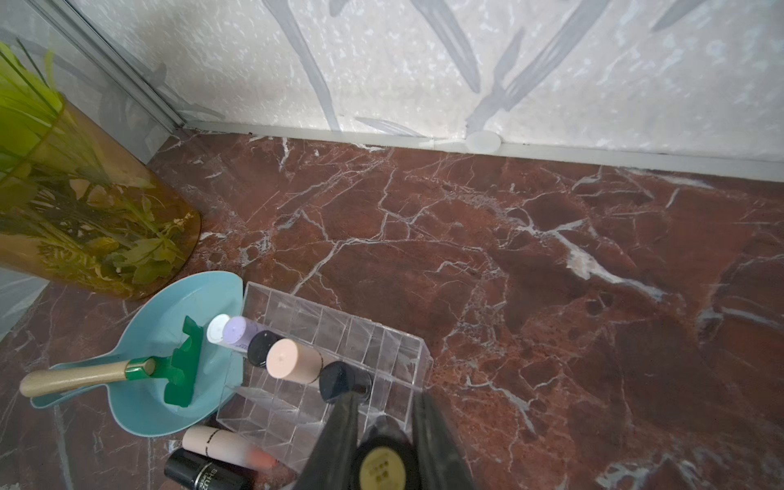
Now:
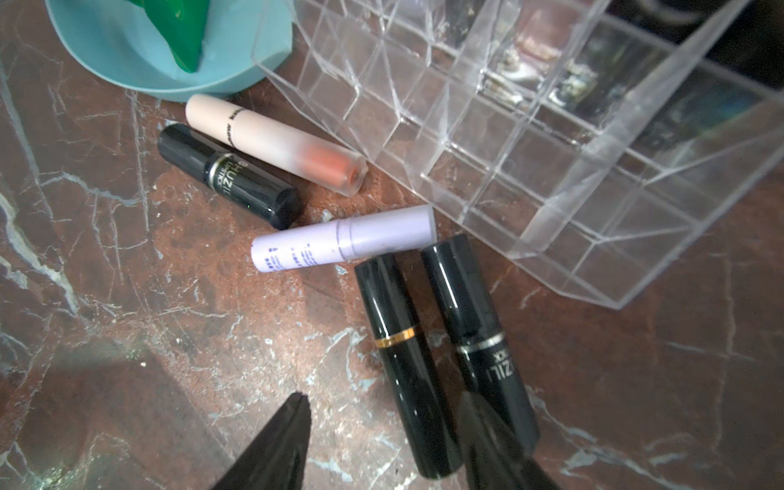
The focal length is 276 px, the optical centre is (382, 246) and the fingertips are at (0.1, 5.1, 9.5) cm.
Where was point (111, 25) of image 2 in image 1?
[141, 388]
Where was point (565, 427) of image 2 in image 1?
out of view
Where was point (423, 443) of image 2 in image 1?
out of view
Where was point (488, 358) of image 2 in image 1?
out of view
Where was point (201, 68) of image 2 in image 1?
[192, 401]
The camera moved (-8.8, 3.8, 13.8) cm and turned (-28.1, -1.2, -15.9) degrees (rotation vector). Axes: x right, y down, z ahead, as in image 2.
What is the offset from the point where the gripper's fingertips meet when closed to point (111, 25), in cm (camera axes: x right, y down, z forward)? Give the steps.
Same point in image 1: (141, 388)
Lens distortion: small, but non-square pixels can throw off triangulation
Depth by eye ≈ 16.1 cm
Right of the camera ≈ -15.9 cm
Down from the camera ≈ -12.1 cm
From the fingertips = (right, down, depth) - fingertips = (-15.9, -12.1, 16.1) - (0.1, 5.1, 9.5) = (-16.0, -17.2, 6.6) cm
Between the fingers? no
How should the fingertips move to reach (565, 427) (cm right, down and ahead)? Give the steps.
Same point in image 1: out of view, so can't triangulate
Depth by eye ≈ 10.8 cm
Right of the camera ≈ 7.2 cm
Down from the camera ≈ 6.6 cm
From the fingertips = (right, down, depth) - fingertips = (7.2, 6.6, 10.8) - (0.1, 5.1, 9.5) = (7.1, 1.5, 1.3) cm
Between the fingers? no
